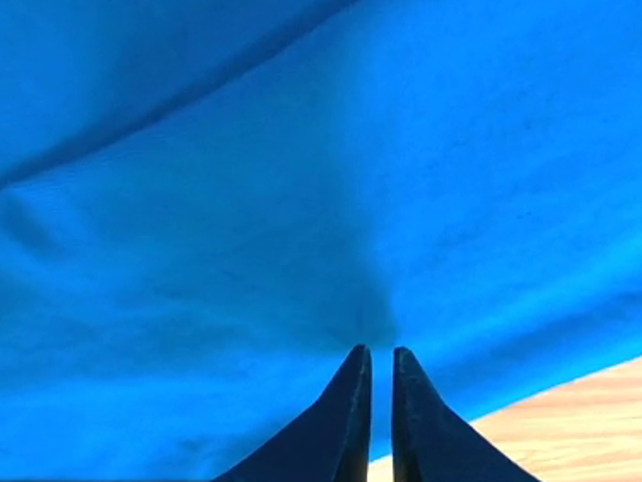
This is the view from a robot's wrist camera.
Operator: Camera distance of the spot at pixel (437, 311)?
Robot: 5.7 inches
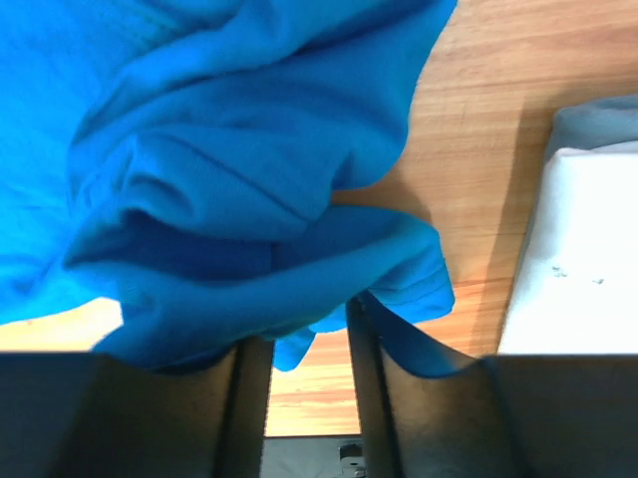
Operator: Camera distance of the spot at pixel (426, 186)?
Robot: 4.9 inches
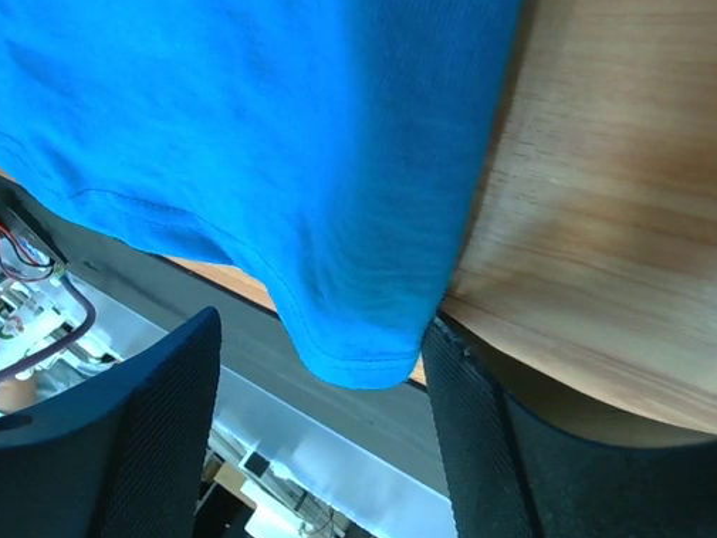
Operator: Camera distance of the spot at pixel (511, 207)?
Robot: 3.9 inches
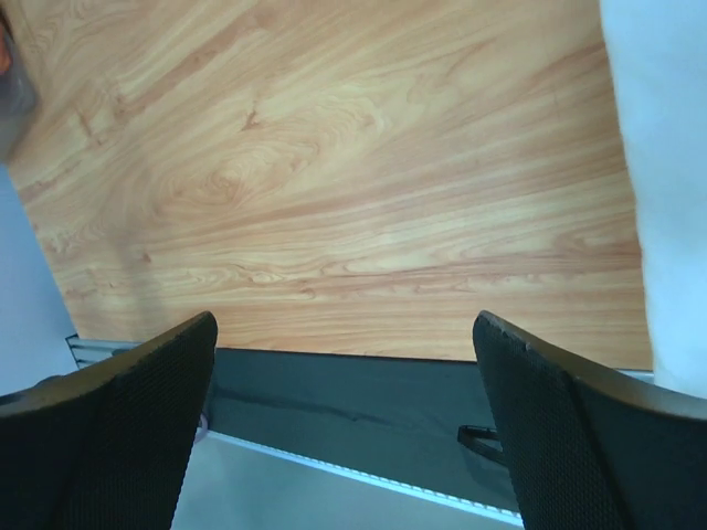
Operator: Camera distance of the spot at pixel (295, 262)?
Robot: 14.1 inches
